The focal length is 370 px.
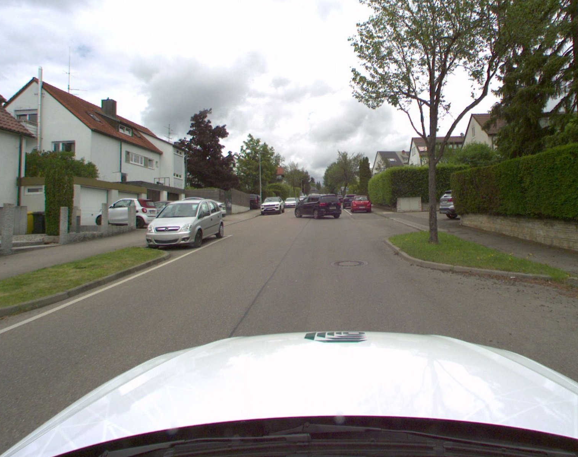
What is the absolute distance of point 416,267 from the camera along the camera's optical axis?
7.46m

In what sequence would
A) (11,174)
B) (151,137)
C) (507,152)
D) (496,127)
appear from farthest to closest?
(151,137)
(11,174)
(496,127)
(507,152)

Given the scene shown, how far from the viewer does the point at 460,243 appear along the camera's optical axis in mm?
9440

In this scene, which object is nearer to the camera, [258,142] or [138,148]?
[138,148]

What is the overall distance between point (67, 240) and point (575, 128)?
16.8m

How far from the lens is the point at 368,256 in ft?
29.8

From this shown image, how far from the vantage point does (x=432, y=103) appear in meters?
9.27

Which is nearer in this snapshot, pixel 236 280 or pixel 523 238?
pixel 236 280

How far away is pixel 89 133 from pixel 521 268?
3163 cm

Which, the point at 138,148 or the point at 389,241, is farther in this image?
the point at 138,148

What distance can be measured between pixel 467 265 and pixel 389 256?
209 cm

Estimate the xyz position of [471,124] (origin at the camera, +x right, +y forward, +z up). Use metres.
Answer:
(23.29, 43.48, 12.91)

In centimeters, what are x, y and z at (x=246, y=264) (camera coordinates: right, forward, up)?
(-96, 897, -81)

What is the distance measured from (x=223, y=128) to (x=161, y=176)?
13812mm

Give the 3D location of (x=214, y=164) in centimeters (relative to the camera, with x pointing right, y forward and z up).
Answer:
(-934, 4814, 819)

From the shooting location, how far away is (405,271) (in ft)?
23.6

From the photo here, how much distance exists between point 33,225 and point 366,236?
51.4 feet

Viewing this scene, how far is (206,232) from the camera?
1366cm

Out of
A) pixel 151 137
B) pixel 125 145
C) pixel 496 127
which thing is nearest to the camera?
pixel 496 127

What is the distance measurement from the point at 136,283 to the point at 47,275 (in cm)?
195

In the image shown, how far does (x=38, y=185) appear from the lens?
64.1 ft

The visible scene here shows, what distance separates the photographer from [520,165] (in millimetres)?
9374

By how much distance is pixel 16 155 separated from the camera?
64.4 feet
